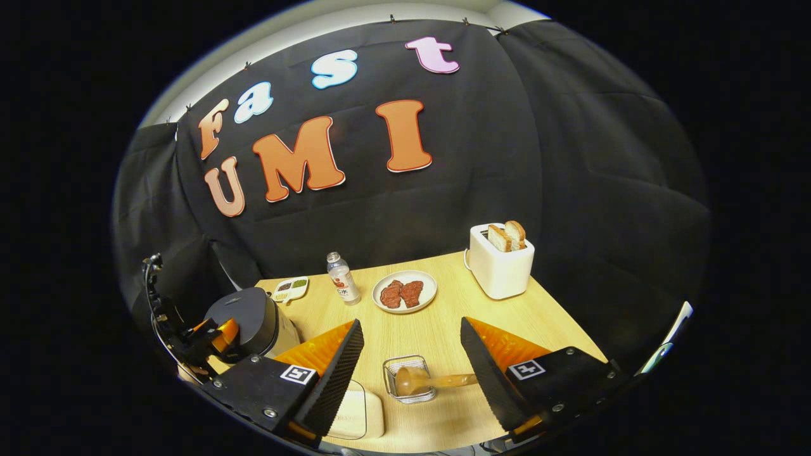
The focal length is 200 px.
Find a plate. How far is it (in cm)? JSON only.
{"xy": [407, 276], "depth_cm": 63.7}
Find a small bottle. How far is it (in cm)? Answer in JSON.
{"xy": [339, 273], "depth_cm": 52.6}
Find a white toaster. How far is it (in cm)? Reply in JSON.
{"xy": [499, 268], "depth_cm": 41.5}
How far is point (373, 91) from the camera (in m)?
0.553
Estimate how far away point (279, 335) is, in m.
0.294
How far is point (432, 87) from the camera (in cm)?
55.8
